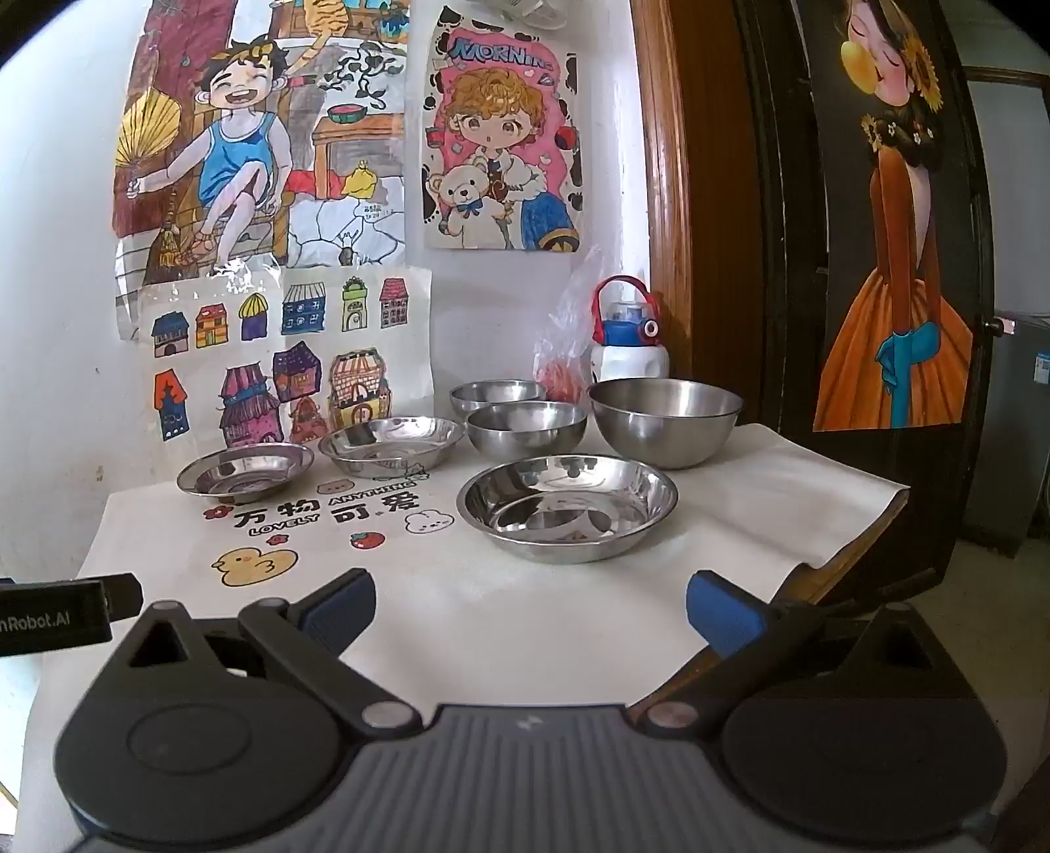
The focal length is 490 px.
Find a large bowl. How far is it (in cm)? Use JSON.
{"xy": [665, 418], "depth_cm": 43.0}
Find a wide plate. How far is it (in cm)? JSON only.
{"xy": [566, 509], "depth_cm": 40.1}
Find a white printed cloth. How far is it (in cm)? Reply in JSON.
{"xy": [460, 611], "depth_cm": 28.3}
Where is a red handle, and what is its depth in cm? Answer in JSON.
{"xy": [596, 312], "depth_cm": 64.6}
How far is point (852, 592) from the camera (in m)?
1.024
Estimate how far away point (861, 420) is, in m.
0.882
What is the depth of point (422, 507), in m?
0.425
